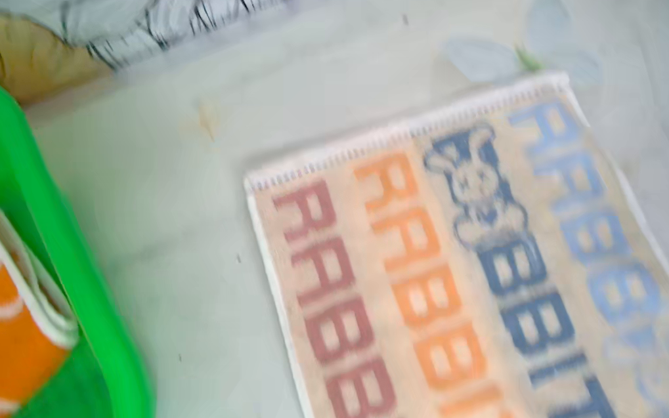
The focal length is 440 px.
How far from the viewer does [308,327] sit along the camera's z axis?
29.8 centimetres

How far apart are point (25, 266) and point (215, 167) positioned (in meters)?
0.134

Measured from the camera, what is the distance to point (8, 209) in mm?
317

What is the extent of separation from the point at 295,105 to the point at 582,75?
8.64 inches

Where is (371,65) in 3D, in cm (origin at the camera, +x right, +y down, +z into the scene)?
(2.9, -10.4, 34.3)

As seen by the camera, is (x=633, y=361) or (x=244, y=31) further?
(x=244, y=31)

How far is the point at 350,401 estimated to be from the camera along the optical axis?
0.936 feet

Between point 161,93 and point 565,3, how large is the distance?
325 millimetres

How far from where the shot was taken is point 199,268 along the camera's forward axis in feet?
1.028

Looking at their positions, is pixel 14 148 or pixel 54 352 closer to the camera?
pixel 14 148

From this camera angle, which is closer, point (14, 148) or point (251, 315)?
point (14, 148)

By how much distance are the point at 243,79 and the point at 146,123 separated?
0.262 ft

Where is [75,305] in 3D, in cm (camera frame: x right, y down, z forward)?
(-12.3, 4.3, 21.5)

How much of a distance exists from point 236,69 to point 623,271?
0.313 metres

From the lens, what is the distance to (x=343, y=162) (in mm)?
325

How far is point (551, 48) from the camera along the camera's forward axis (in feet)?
1.104

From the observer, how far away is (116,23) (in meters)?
0.345

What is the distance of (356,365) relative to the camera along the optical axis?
29.0 centimetres

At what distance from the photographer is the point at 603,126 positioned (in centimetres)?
31.8

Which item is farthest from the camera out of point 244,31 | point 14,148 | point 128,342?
point 244,31

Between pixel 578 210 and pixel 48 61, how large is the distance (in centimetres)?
40.9

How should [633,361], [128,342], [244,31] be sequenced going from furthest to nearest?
[244,31]
[633,361]
[128,342]

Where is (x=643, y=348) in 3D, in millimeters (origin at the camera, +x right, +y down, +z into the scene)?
(202, 85, 280)
